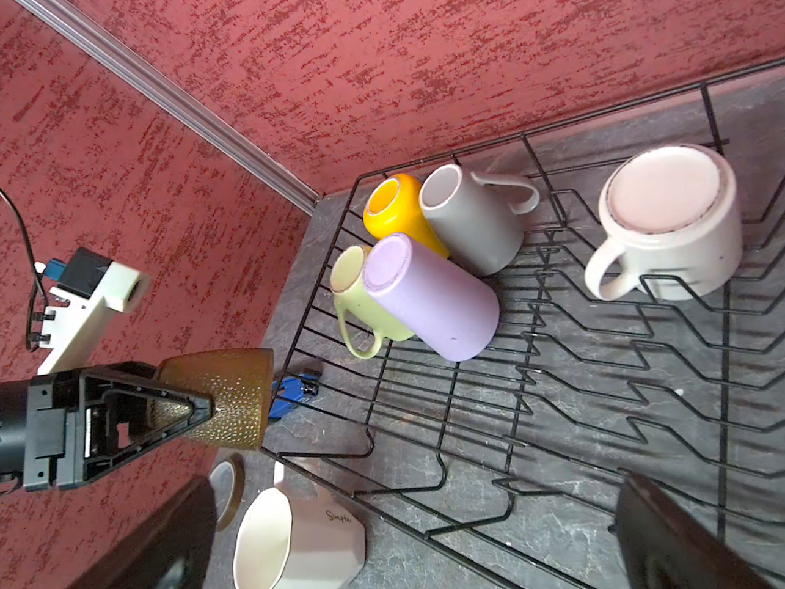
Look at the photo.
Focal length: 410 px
From the camera's view, relative to the grey mug located at 471,219, the pale green mug located at 353,300 is on the left.
The side of the image the white faceted mug located at 671,219 must move toward to reach the pale green mug located at 353,300 is the left.
The horizontal direction the white faceted mug located at 671,219 must move in the image to reach the yellow cup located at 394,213 is left.
toward the white faceted mug located at 671,219, the camera-relative depth direction for the grey mug located at 471,219: closer
